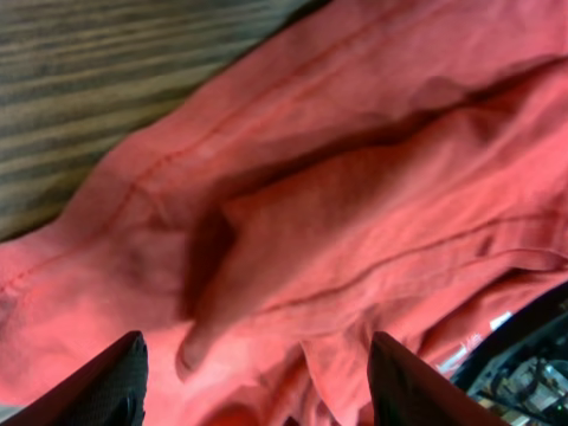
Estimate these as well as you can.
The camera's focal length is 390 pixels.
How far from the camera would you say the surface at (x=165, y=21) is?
0.069 m.
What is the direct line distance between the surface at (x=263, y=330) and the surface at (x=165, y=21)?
0.099 m.
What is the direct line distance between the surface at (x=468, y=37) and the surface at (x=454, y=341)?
0.154 m.
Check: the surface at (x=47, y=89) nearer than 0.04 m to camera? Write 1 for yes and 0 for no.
0
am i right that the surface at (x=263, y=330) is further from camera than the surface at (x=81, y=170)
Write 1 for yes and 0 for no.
1
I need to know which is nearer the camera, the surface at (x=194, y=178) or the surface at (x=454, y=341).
The surface at (x=194, y=178).
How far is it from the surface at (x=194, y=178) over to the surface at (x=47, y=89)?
0.036 m.
